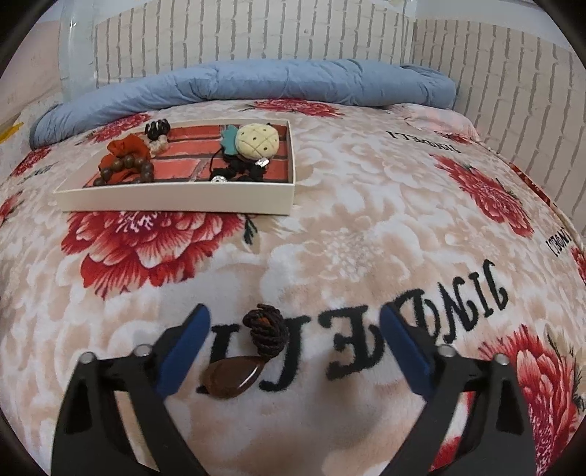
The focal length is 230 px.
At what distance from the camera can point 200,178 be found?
0.833ft

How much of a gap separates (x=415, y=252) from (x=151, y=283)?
0.748ft

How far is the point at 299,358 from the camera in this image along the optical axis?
122 mm

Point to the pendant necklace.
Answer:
(232, 376)

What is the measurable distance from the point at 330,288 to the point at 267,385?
8.3 centimetres

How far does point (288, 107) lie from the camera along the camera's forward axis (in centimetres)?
56.7

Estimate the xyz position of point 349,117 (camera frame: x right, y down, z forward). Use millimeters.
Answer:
(156, -339, 546)

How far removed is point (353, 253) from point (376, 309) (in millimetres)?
54

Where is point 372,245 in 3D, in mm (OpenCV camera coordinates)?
(70, 4, 193)

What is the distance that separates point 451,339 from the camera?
4.92 inches

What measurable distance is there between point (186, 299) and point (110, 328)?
67 millimetres

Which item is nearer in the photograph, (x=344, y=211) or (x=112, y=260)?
(x=112, y=260)

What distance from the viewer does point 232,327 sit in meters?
0.134

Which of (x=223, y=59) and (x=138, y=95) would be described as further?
(x=223, y=59)

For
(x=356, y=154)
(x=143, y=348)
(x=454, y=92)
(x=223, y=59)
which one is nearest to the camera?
(x=143, y=348)

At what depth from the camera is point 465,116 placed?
26.97 inches

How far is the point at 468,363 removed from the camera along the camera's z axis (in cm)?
5.4

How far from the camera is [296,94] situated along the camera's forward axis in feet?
2.170
